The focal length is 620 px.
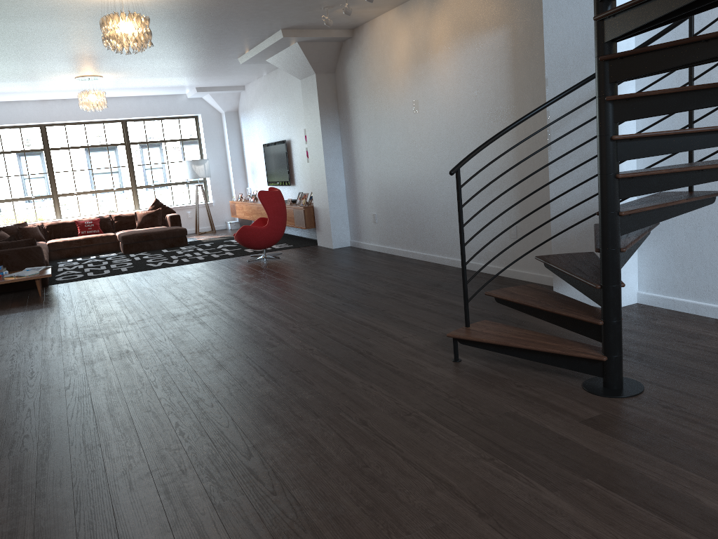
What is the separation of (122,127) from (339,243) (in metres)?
6.68

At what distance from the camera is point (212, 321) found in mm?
5528

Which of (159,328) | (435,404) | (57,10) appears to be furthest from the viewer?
(57,10)

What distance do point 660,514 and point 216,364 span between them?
2958 mm

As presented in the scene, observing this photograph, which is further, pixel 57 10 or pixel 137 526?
pixel 57 10

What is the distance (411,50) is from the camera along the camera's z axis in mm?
7142

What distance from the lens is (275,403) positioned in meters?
3.49

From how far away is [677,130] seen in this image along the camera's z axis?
9.58 feet

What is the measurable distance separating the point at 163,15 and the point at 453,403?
5.47 m

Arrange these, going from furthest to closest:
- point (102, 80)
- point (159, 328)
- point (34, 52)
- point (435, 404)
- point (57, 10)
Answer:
point (102, 80) > point (34, 52) > point (57, 10) > point (159, 328) > point (435, 404)

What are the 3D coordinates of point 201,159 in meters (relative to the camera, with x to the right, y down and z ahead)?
(-3.31, -2.31, 13.09)

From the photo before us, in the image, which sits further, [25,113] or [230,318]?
[25,113]

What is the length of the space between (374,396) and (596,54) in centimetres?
209

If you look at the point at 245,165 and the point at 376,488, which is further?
the point at 245,165

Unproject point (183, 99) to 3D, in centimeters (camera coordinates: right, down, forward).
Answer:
(-379, -366, 1340)

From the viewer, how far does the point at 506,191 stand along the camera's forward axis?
158 inches

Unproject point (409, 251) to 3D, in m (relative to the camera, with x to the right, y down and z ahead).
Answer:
(0.64, -0.23, 7.90)

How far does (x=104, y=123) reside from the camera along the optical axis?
1310cm

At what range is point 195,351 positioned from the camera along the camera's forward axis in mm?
4661

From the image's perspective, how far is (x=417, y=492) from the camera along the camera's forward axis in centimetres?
244

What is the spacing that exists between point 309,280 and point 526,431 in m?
4.41

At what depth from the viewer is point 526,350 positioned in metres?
3.56

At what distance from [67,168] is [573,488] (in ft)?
42.3
